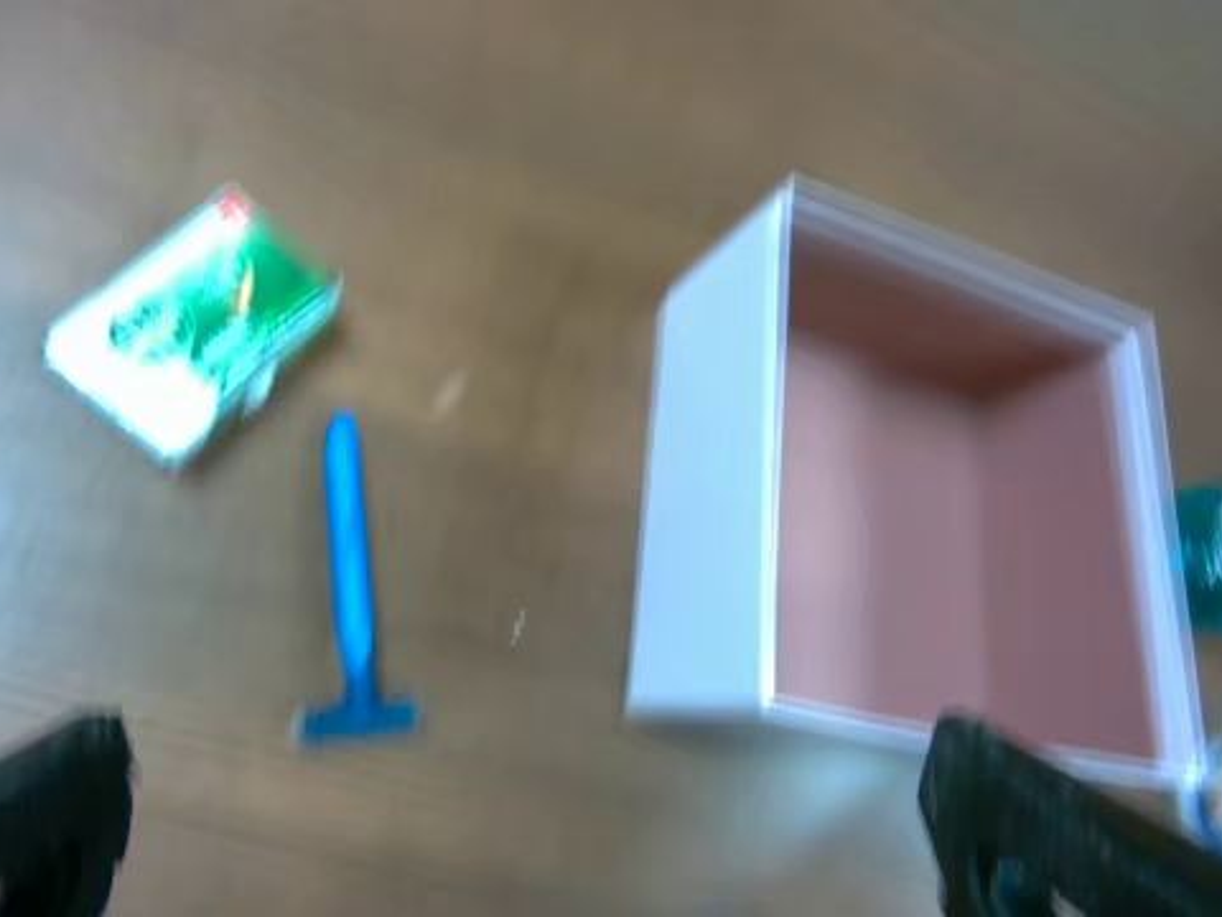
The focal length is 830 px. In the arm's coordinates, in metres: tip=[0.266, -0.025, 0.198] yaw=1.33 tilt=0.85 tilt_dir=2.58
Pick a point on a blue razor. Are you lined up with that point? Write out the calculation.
Blue razor: at (367, 714)
Where the gripper would land if lowered straight down: (316, 747)
Offset right in the image ≈ 0.015 m
Offset up in the image ≈ 0.011 m
Image right, in the arm's axes = (cos(yaw), sin(yaw)) = (cos(1.33), sin(1.33)) = (0.238, 0.971)
Image up, in the arm's axes = (-sin(yaw), cos(yaw)) = (-0.971, 0.238)
Move = offset right × image right + offset up × image up = 0.015 × (0.238, 0.971) + 0.011 × (-0.971, 0.238) = (-0.007, 0.017) m
Goal = tip + move = (0.266, -0.025) + (-0.007, 0.017) = (0.259, -0.008) m
Length of the move = √((-0.007)² + 0.017²) = 0.018 m
Lined up (within 0.02 m)? 0.018 < 0.02, so yes
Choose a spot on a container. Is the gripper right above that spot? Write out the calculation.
Container: at (905, 569)
Where the gripper would land if lowered straight down: (316, 747)
Offset right in the image ≈ 0.269 m
Offset up in the image ≈ 0.084 m
Image right, in the arm's axes = (cos(yaw), sin(yaw)) = (cos(1.33), sin(1.33)) = (0.238, 0.971)
Image up, in the arm's axes = (-sin(yaw), cos(yaw)) = (-0.971, 0.238)
Move = offset right × image right + offset up × image up = 0.269 × (0.238, 0.971) + 0.084 × (-0.971, 0.238) = (-0.018, 0.281) m
Goal = tip + move = (0.266, -0.025) + (-0.018, 0.281) = (0.248, 0.256) m
Length of the move = √((-0.018)² + 0.281²) = 0.282 m
Lined up (within 0.02 m)? 0.282 ≥ 0.02, so no
